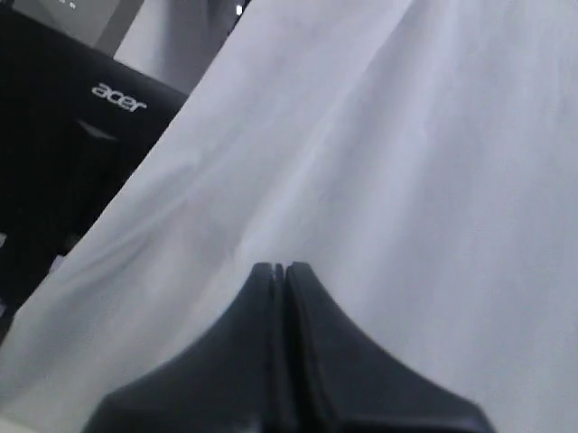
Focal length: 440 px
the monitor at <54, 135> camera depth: 0.814 meters
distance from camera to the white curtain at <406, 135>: 0.722 meters
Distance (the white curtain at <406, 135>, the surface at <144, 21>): 1.427 meters
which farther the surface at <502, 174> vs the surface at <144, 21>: the surface at <144, 21>
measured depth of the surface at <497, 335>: 0.762 meters
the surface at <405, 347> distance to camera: 0.731 meters
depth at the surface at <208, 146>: 0.669 meters
